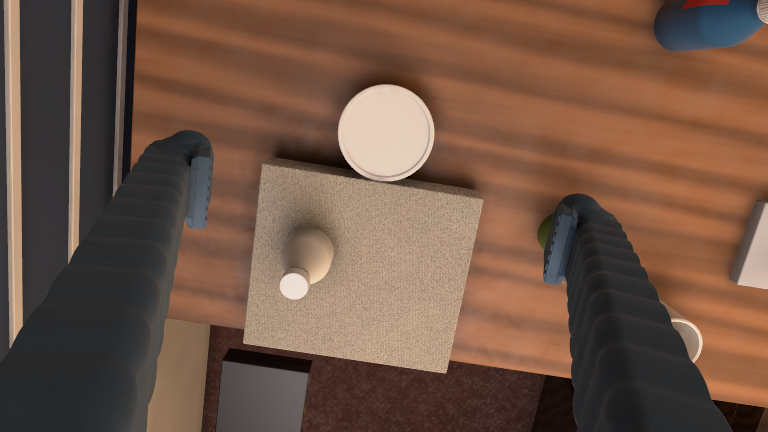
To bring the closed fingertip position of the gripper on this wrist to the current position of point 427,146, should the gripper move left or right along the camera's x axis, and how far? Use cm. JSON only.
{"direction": "right", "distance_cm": 5.2}

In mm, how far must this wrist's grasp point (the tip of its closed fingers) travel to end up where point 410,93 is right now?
336

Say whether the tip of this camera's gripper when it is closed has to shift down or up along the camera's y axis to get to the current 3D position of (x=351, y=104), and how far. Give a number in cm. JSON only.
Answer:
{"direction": "up", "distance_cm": 12.2}

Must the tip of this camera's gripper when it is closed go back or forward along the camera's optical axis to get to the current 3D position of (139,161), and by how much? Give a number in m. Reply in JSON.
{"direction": "back", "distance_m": 0.068}

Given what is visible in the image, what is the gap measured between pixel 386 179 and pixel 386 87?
108mm

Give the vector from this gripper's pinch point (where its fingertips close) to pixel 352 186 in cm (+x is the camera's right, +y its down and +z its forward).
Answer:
(-3.7, -2.8, 32.9)

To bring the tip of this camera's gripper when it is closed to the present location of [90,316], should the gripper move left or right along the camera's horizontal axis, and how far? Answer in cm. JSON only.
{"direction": "left", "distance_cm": 5.6}

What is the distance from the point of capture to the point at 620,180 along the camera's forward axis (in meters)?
0.684

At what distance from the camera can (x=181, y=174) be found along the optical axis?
228 mm

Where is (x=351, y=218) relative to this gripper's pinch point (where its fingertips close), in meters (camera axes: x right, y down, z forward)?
(-0.039, 0.011, 0.339)

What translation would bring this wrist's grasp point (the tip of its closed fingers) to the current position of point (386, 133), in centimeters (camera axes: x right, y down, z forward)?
(0.4, -9.0, 32.0)

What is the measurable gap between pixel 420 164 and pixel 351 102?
0.358 feet

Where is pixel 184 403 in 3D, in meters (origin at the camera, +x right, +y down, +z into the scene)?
(-0.538, 0.506, 1.420)

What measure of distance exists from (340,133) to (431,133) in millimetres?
107

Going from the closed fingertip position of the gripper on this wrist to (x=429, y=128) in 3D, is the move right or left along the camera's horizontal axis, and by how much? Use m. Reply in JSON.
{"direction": "right", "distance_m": 0.054}

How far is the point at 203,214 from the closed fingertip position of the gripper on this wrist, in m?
0.098

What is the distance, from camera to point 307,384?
0.722 m

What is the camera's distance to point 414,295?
2.187 feet

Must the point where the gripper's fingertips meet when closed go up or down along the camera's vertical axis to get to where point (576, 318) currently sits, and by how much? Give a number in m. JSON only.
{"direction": "down", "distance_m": 0.044}

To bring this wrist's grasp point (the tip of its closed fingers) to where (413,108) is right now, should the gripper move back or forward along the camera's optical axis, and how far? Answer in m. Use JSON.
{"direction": "forward", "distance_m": 0.312}
